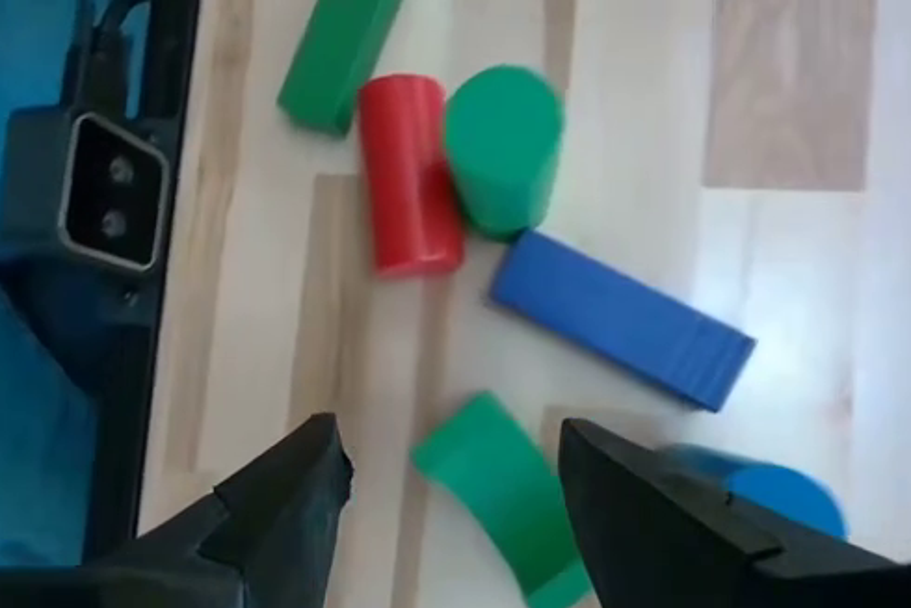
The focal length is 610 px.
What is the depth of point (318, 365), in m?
0.212
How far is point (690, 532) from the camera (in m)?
0.066
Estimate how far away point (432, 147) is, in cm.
18.6
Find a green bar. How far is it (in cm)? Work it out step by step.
Location: (339, 49)
Opposite edges: (301, 43), (372, 72)
Span in pixels = √((372 - 301)² + (72 - 43)²) = 77 px
Physical span ≈ 2.6 cm
Depth = focal length × physical span / span in pixels = 610 × 2.6 / 77 = 20.6 cm
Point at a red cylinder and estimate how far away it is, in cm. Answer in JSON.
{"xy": [417, 231], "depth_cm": 18.2}
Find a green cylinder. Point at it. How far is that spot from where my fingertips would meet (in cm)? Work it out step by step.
Where the fingertips would meet: pixel (456, 441), depth ≈ 10.9 cm
Green cylinder: pixel (504, 112), depth ≈ 14.6 cm
Ahead = object depth - fingertip depth = 14.6 - 10.9 = 3.7 cm
Right of the fingertips ≈ 1.5 cm
Down from the fingertips ≈ -7.3 cm
Distance = √(ahead² + right² + down²) = √(3.7² + 1.5² + (-7.3)²) = 8.3 cm
